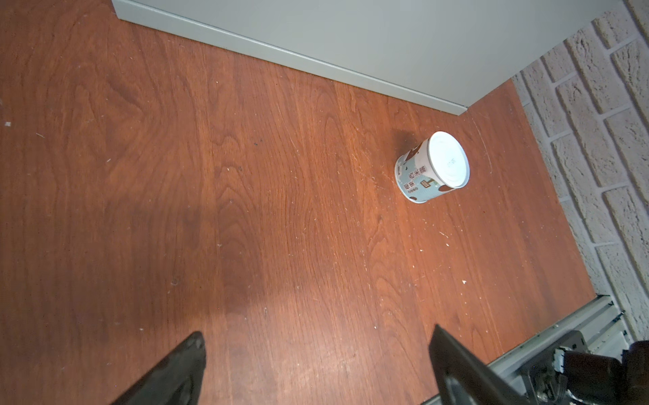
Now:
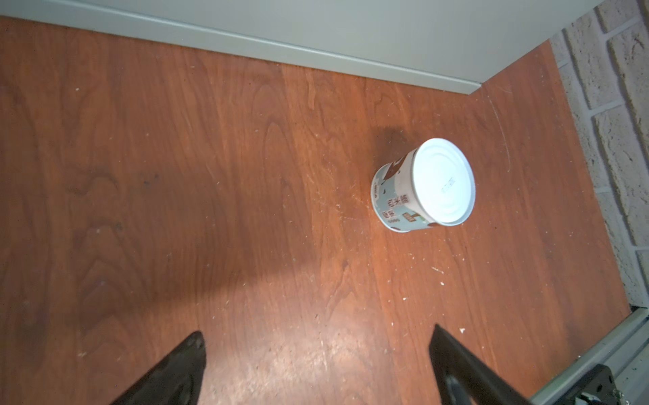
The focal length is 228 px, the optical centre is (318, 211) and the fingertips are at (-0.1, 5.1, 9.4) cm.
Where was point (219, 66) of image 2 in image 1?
[296, 78]
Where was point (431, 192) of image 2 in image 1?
[441, 164]
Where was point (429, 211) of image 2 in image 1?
[441, 175]
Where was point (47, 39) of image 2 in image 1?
[201, 51]
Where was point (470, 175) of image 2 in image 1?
[465, 159]
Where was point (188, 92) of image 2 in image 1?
[278, 91]
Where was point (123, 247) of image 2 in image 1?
[242, 182]
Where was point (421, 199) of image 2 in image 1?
[435, 167]
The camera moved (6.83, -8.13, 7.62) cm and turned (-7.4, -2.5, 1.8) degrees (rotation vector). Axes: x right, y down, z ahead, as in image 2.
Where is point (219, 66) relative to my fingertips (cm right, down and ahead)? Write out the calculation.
Same point in image 1: (296, 78)
Lens distortion: small
With the camera's turn undone = (296, 78) rotated by (7.4, 2.5, -1.8) degrees = (299, 36)
Parallax in x = 299 - 219 = 80 px
Pixels from centre = 299 - 318 = -19 px
Depth = (focal length * move right - pixels from centre * move ahead) / parallax = (228 * 6.83 - (-19) * 7.62) / 80 = (1557.24 - (-144.78)) / 80 = 1702.02 / 80 = 21.3 cm
Right of the camera ≈ -9.3 cm
Down from the camera ≈ -12.7 cm
Offset = (right, down, depth) - fingertips = (-9.3, -12.7, 21.3) - (-0.1, 5.1, 9.4) = (-9.2, -17.8, 11.9) cm
Would closing now pinch that exact spot? no
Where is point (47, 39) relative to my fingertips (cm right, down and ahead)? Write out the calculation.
Same point in image 1: (201, 51)
Lens distortion: small
With the camera's turn undone = (201, 51) rotated by (7.4, 2.5, -1.8) degrees = (196, 11)
Parallax in x = 196 - 47 = 149 px
Pixels from centre = 196 - 318 = -122 px
Depth = (focal length * move right - pixels from centre * move ahead) / parallax = (228 * 6.83 - (-122) * 7.62) / 149 = (1557.24 - (-929.64)) / 149 = 2486.88 / 149 = 16.7 cm
Right of the camera ≈ -19.8 cm
Down from the camera ≈ -11.8 cm
Offset = (right, down, depth) - fingertips = (-19.8, -11.8, 16.7) - (-0.1, 5.1, 9.4) = (-19.7, -16.9, 7.3) cm
Would closing now pinch that exact spot? no
